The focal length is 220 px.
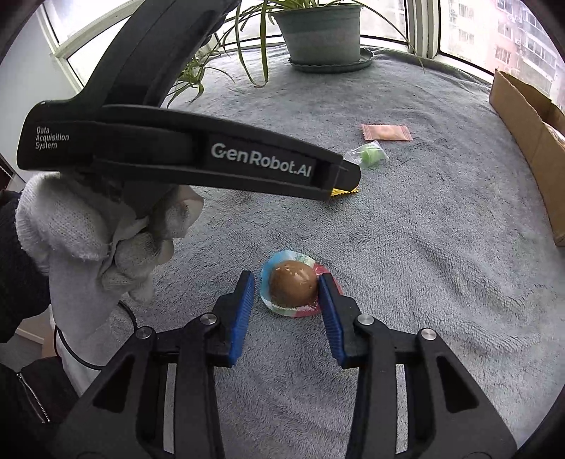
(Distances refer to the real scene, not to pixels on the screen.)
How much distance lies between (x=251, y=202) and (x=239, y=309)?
0.104 m

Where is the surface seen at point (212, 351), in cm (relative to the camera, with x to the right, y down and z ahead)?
(-2.4, 4.4, 6.2)

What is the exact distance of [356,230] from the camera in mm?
140

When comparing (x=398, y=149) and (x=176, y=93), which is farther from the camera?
(x=176, y=93)

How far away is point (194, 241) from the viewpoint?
168 mm

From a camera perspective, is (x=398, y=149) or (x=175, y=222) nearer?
(x=175, y=222)

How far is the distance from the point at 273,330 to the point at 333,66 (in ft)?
1.117

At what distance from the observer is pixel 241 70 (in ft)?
1.244

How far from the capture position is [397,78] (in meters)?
0.238

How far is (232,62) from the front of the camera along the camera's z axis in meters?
0.445

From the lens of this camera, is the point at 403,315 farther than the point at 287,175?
Yes

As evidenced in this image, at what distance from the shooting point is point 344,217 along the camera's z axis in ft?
0.483

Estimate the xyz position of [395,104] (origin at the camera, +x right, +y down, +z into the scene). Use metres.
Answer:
(0.132, -0.140, 0.203)

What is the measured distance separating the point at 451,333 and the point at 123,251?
7.08 inches

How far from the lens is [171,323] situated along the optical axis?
0.444 ft

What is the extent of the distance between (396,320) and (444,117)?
228mm

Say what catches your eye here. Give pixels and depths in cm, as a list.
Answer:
- brown egg-shaped snack (293,288): 11.6 cm

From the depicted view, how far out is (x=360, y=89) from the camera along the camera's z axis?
234 millimetres
